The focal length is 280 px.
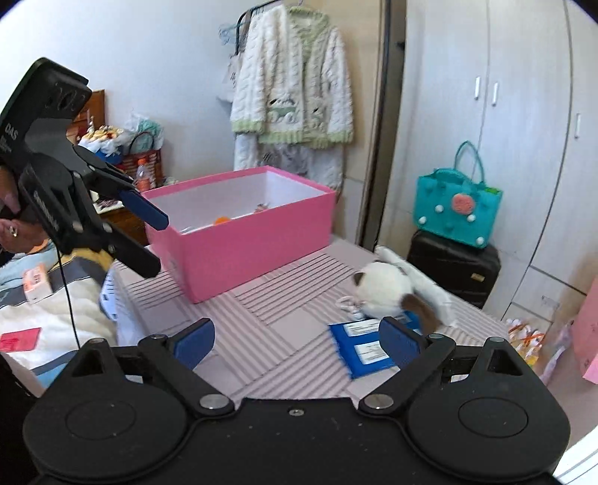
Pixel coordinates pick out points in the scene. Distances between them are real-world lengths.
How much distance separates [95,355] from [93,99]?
59.02 inches

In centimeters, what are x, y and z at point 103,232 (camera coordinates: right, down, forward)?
(-12.0, -1.7, 14.3)

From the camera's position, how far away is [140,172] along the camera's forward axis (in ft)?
3.489

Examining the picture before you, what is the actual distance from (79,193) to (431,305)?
37.1cm

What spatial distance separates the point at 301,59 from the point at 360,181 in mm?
679

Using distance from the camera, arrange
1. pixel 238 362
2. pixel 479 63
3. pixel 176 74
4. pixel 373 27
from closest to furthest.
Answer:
1. pixel 238 362
2. pixel 479 63
3. pixel 373 27
4. pixel 176 74

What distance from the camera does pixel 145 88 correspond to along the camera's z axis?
3.621 ft

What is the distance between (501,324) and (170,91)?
1.673 meters

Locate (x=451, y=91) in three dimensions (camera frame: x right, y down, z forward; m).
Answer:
(0.595, -0.641, 0.798)

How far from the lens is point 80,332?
53.7 centimetres

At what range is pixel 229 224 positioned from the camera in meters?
0.346

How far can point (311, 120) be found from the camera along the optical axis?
110.0 cm

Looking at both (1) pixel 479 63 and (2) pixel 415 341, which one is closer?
(2) pixel 415 341

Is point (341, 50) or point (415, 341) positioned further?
point (341, 50)

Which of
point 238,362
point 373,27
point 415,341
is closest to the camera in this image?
point 415,341

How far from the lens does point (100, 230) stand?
141mm

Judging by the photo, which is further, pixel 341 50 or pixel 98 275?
pixel 341 50

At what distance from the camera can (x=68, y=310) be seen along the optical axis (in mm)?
581

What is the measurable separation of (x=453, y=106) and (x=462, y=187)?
13.88 inches

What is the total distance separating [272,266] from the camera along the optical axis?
1.464 ft

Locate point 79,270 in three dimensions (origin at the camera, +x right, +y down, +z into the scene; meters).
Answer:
(-0.726, 0.037, 0.730)

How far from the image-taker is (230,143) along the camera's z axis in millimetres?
1601

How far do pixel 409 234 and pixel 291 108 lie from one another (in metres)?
0.743
